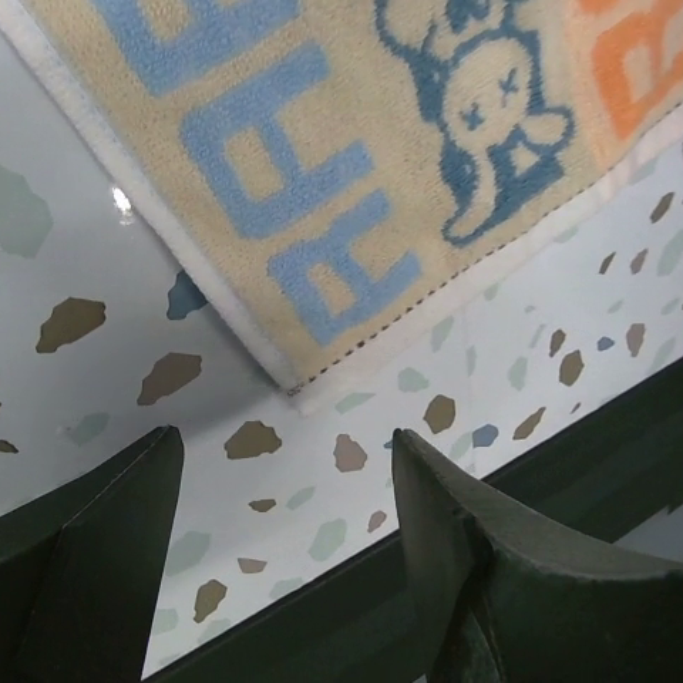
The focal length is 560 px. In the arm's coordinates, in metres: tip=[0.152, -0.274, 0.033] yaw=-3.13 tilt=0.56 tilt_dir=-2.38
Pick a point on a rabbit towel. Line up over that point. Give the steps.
Rabbit towel: pixel (326, 155)
Where the gripper would land: (250, 389)
Offset right in the picture: about 0.025 m
Offset up in the picture: about 0.067 m
Picture right, in the arm's axes = (cos(yaw), sin(yaw)) = (cos(-3.13), sin(-3.13)) = (-1.000, -0.012)
Picture up, in the arm's axes = (-sin(yaw), cos(yaw)) = (0.012, -1.000)
Move = offset right * picture right + offset up * picture up = 0.025 * (-1.000, -0.012) + 0.067 * (0.012, -1.000) = (-0.024, -0.067) m
New position = tip + move = (0.152, -0.274) + (-0.024, -0.067) = (0.128, -0.341) m
Length of the move = sqrt((-0.024)^2 + (-0.067)^2) = 0.071 m
Lined up already (within 0.02 m)? 0.071 >= 0.02, so no
